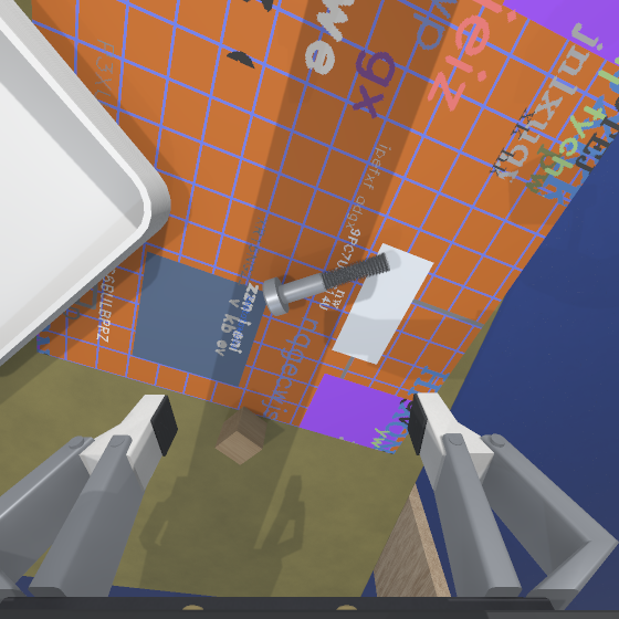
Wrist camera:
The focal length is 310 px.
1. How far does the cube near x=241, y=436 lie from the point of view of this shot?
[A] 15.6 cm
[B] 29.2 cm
B
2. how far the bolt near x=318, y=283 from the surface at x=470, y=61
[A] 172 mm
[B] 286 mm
A
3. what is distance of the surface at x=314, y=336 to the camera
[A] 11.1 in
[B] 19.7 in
A
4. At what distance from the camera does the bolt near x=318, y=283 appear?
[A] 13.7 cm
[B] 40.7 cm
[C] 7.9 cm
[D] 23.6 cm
D
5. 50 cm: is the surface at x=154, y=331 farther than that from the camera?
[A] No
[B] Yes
A
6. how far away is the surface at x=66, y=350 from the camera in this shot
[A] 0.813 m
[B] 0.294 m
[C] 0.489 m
B
